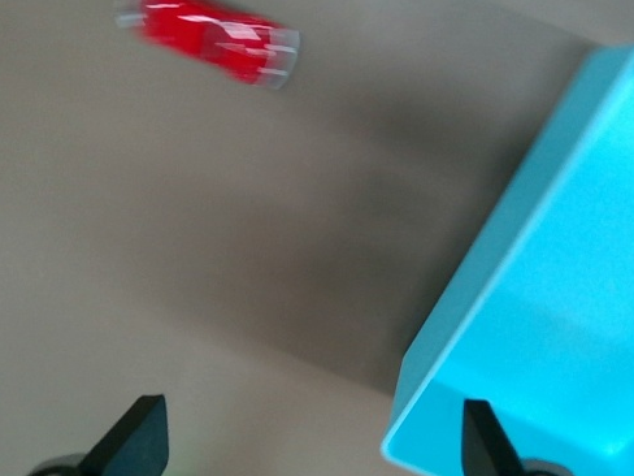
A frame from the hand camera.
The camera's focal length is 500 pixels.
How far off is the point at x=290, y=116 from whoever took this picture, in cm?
The camera is 37.8 centimeters from the point at x=290, y=116.

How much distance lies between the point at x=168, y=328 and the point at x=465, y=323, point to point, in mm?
They're about 292 millimeters apart.

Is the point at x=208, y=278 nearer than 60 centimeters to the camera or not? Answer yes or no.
yes

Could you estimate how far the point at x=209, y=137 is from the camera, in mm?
Roughly 398 millimeters from the viewpoint.

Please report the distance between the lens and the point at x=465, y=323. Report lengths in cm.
It's about 30.7 centimeters away.

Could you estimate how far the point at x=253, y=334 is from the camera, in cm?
46.6 centimeters from the camera.

